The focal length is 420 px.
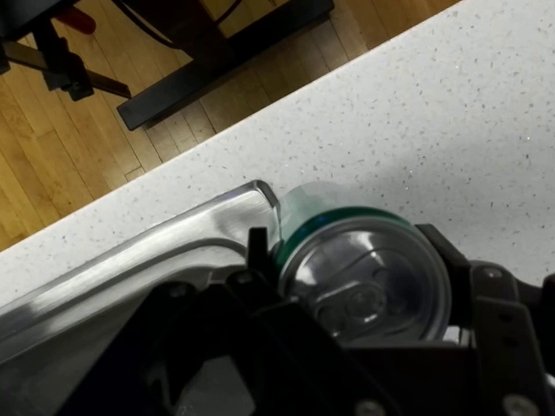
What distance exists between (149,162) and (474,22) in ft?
3.184

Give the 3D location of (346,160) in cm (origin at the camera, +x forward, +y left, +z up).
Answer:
(29.9, -4.8, 3.3)

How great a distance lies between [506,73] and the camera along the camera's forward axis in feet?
0.938

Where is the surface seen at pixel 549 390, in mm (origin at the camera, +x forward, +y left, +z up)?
(76, -48, -32)

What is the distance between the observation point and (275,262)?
14.5 centimetres

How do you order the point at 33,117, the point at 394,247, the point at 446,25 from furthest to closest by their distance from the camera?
the point at 33,117 → the point at 446,25 → the point at 394,247

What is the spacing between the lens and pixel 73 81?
35.5 cm

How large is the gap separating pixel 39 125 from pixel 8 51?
976mm

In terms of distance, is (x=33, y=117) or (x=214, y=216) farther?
(x=33, y=117)

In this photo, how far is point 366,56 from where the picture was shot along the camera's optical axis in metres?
0.287

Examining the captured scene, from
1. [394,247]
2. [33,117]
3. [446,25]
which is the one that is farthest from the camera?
[33,117]

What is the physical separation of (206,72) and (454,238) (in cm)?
83.8

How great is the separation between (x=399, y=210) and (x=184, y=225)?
0.508 feet

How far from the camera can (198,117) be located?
109.7 centimetres

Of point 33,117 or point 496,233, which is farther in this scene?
point 33,117

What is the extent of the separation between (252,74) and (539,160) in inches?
33.99

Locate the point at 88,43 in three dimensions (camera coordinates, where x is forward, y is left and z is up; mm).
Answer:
(1094, 494, 431)

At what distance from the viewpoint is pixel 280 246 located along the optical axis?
0.485 feet

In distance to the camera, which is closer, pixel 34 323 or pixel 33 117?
pixel 34 323

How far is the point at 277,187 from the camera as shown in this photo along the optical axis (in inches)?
11.94

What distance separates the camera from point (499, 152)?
0.968ft

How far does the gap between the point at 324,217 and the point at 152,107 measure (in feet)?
3.219

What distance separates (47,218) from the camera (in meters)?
1.171
